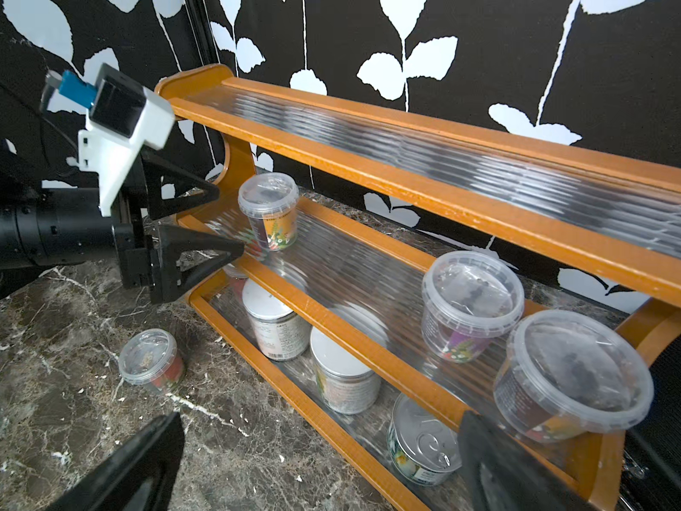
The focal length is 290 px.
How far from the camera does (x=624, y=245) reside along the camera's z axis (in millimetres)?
145

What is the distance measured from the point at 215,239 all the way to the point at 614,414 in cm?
27.8

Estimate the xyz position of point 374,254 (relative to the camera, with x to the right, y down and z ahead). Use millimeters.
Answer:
(39, 0, 343)

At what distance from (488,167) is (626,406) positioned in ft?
0.48

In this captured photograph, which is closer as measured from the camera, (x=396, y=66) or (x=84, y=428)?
(x=84, y=428)

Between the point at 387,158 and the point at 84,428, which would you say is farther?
the point at 84,428

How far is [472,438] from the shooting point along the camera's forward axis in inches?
3.52

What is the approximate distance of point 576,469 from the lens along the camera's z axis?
7.82 inches

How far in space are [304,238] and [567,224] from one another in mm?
267

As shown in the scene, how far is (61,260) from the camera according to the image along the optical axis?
0.20 meters

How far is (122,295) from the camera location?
1.639ft

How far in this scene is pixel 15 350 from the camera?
1.385ft

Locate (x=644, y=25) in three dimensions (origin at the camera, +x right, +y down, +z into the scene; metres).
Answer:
(0.310, -0.220, 0.327)

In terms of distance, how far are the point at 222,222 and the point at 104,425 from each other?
0.30 m

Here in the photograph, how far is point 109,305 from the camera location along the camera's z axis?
484mm

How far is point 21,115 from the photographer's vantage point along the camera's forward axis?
1.540 ft

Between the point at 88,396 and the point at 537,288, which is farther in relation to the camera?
the point at 537,288
